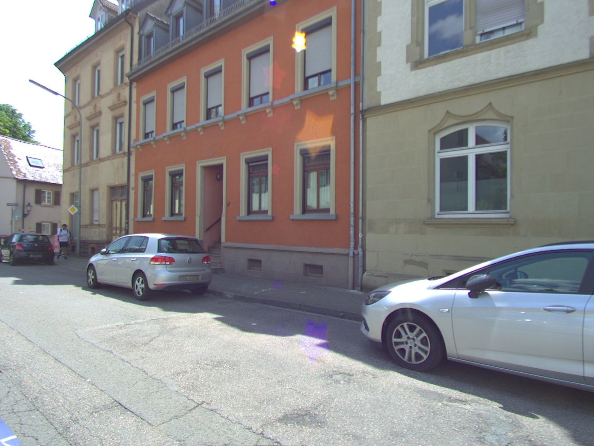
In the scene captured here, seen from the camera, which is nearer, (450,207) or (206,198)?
(450,207)

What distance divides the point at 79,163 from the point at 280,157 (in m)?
14.7

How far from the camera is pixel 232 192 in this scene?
1208 cm

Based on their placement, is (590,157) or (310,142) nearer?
(590,157)

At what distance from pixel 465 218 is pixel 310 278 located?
4.19 meters

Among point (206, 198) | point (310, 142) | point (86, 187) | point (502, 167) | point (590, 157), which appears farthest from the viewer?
point (86, 187)

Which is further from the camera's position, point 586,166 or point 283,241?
point 283,241

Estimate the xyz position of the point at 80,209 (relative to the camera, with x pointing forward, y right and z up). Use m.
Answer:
(19.49, -11.81, 0.73)

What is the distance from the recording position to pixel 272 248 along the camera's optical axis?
10855 mm

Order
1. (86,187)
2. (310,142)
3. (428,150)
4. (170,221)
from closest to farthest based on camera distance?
(428,150)
(310,142)
(170,221)
(86,187)

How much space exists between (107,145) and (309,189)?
12.6 metres

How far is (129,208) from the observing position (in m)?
16.6

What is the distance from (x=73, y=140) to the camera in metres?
21.1

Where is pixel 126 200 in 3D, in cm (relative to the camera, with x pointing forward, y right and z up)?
(1647, -780, 100)

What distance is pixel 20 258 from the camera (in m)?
15.7

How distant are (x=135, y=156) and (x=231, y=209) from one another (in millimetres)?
7060

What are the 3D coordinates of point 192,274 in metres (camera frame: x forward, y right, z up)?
(8.11, -2.33, -1.12)

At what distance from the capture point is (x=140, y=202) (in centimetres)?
1602

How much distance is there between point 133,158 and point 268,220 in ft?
29.5

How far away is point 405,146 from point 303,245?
3736 mm

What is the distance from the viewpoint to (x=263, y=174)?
1146cm

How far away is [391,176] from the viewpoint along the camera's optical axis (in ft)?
27.8

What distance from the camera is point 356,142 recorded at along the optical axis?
9282 millimetres
